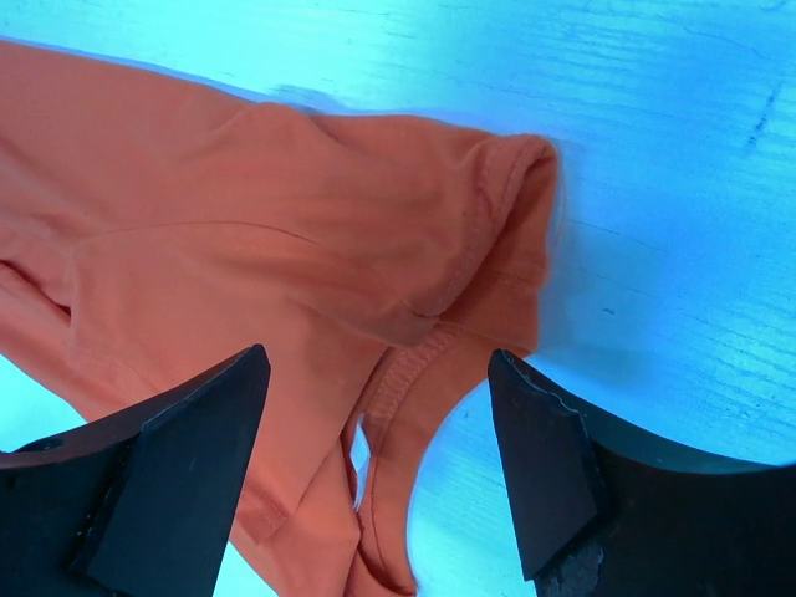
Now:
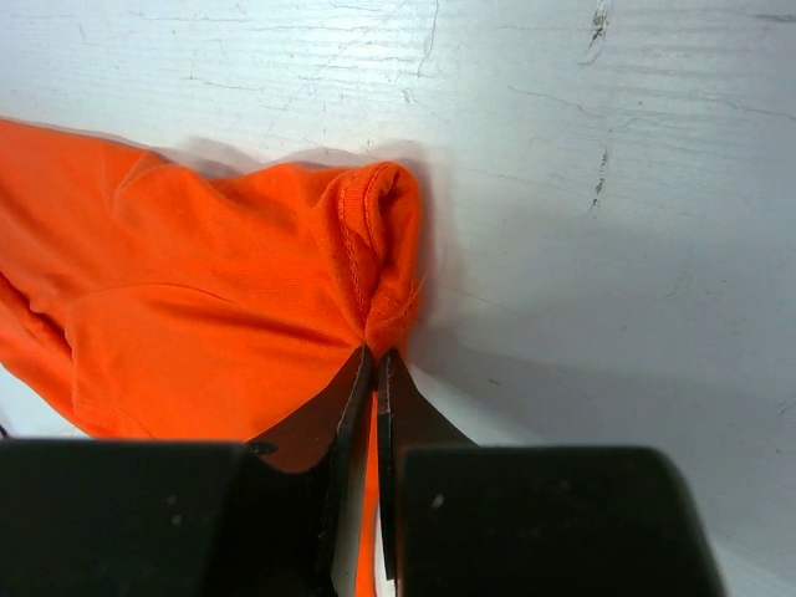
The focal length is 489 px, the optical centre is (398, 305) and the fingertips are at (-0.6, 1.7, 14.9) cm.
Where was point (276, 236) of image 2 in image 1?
[394, 186]
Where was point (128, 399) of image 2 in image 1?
[132, 351]
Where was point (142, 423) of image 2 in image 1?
[144, 375]
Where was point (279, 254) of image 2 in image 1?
[393, 204]
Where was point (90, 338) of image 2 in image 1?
[95, 283]
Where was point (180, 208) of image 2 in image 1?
[265, 143]
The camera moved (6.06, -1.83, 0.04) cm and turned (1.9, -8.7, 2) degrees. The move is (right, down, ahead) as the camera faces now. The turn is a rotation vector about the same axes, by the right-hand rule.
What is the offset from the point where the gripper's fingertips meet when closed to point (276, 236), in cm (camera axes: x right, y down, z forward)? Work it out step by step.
In image 1: (394, 186)
Lens distortion: small
Without the rotation = (394, 186) rotated by (-1.9, 8.7, -2) degrees = (465, 201)
Parallax in x = 465 - 276 = 189 px
Pixels from centre = 465 - 398 = 67 px
Depth = (focal length * move right - pixels from centre * move ahead) / parallax = (489 * 6.06 - 67 * 0.04) / 189 = (2963.34 - 2.68) / 189 = 2960.66 / 189 = 15.7 cm
Right of the camera = (x - centre x) * depth / focal length = (276 - 398) * 15.7 / 489 = -3.9 cm
Down from the camera = (y - centre y) * depth / focal length = (236 - 305) * 15.7 / 489 = -2.2 cm
From the fingertips = (right, down, depth) - fingertips = (-3.9, -2.2, 15.7) - (-0.6, 1.7, 14.9) = (-3.3, -3.9, 0.8) cm
If I closed now, would that point be between the fingertips? no
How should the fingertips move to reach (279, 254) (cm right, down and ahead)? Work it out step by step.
In image 1: (393, 204)
Lens distortion: small
Without the rotation = (393, 204) rotated by (-1.9, 8.7, -2) degrees = (464, 219)
Parallax in x = 464 - 279 = 185 px
Pixels from centre = 464 - 398 = 66 px
Depth = (focal length * move right - pixels from centre * move ahead) / parallax = (489 * 6.06 - 66 * 0.04) / 185 = (2963.34 - 2.64) / 185 = 2960.7 / 185 = 16.0 cm
Right of the camera = (x - centre x) * depth / focal length = (279 - 398) * 16.0 / 489 = -3.9 cm
Down from the camera = (y - centre y) * depth / focal length = (254 - 305) * 16.0 / 489 = -1.7 cm
From the fingertips = (right, down, depth) - fingertips = (-3.9, -1.7, 16.0) - (-0.6, 1.7, 14.9) = (-3.3, -3.4, 1.1) cm
If I closed now, would that point be between the fingertips? no
